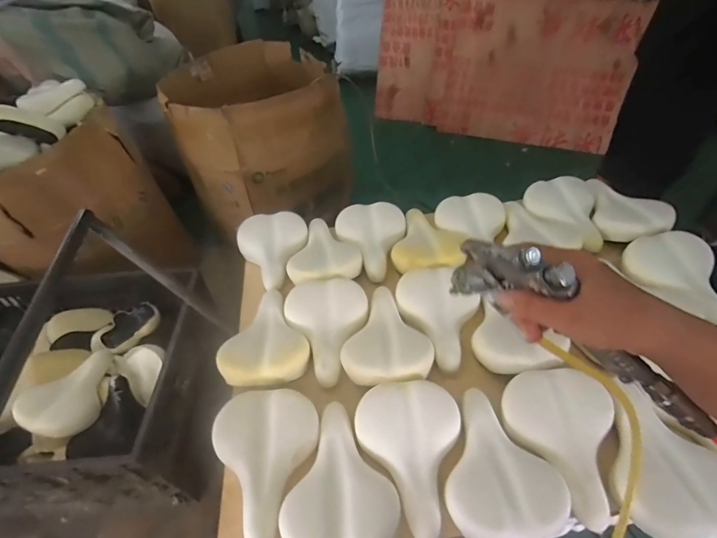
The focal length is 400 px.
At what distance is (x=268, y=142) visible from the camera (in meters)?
1.432

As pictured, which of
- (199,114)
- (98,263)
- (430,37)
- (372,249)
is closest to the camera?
(372,249)

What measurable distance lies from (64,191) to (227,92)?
0.767 meters

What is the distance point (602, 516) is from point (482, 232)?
64.8cm

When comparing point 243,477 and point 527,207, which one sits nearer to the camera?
point 243,477

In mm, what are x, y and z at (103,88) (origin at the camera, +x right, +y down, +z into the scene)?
(-1061, -755, 1665)

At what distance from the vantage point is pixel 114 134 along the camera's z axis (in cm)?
145.4

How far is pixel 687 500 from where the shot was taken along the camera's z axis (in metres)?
0.614

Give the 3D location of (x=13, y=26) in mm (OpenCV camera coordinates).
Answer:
(-1201, -843, 1387)

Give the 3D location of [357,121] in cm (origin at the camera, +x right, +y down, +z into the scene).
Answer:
(-0.4, -59.9, 161.5)

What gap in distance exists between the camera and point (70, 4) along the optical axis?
1.613 meters

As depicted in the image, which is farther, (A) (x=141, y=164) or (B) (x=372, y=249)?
(A) (x=141, y=164)

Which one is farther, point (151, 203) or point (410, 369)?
point (151, 203)

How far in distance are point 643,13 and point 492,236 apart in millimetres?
1602

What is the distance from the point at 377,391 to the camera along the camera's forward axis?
748 mm

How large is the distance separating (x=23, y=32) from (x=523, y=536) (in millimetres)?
2045

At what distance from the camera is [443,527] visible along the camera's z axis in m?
0.658

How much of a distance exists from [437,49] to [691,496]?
7.651ft

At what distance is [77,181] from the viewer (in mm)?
1367

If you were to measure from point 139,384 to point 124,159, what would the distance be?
848 mm

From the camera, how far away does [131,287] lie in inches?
58.00

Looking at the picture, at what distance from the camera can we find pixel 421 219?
1.102 meters

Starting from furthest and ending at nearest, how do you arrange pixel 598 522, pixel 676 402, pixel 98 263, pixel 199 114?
1. pixel 98 263
2. pixel 199 114
3. pixel 598 522
4. pixel 676 402
